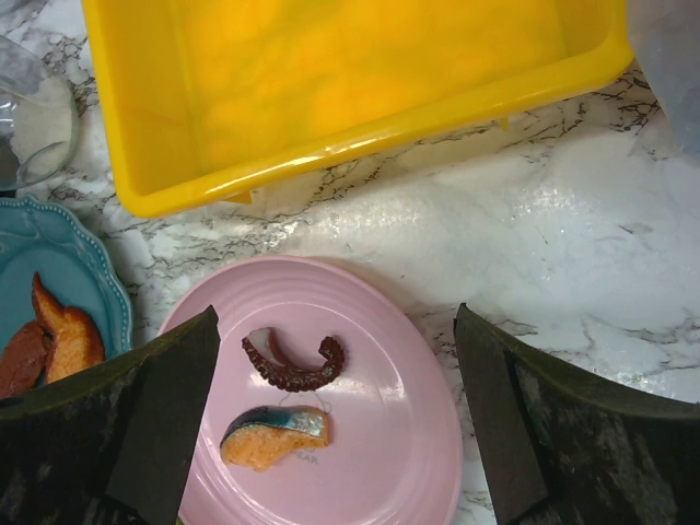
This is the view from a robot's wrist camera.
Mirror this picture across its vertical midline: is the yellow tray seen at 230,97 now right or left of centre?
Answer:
right
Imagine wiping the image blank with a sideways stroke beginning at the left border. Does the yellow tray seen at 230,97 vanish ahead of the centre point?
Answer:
yes
